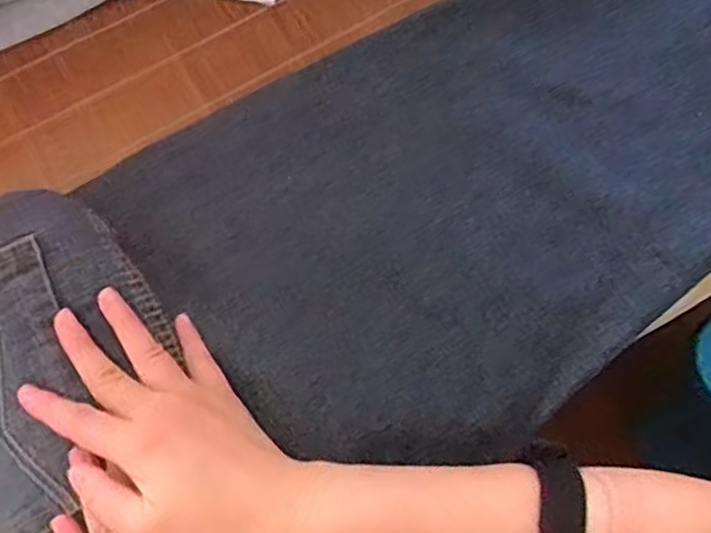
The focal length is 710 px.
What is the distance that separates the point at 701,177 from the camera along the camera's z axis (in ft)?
1.478

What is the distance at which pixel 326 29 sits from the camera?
514mm

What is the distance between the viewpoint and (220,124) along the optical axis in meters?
0.462

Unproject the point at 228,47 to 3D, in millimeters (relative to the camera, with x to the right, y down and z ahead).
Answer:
(-92, -159, 505)

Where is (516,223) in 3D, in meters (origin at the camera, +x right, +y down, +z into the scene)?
(0.102, -0.029, 0.456)

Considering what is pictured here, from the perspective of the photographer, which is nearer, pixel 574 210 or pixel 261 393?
pixel 261 393

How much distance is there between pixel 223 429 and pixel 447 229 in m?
0.185

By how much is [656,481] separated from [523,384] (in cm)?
9.3

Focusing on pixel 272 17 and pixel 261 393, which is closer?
pixel 261 393

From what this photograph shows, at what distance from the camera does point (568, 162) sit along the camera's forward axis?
463 millimetres

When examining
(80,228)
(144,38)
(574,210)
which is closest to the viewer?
(80,228)

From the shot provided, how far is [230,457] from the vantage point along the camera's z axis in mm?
352

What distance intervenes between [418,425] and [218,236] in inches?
6.57

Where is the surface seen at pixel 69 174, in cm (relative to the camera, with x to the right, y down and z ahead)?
(-19.5, -6.3, 47.8)

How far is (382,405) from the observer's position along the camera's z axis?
16.05 inches

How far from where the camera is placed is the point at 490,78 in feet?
1.568

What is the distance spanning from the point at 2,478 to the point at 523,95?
38.7cm

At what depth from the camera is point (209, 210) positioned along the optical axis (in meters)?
0.448

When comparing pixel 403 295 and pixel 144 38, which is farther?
pixel 144 38

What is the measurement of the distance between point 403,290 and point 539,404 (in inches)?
4.03

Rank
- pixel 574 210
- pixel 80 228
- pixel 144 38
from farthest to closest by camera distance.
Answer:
pixel 144 38 > pixel 574 210 > pixel 80 228

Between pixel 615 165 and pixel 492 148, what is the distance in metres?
0.078

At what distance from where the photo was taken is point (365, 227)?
0.451 meters
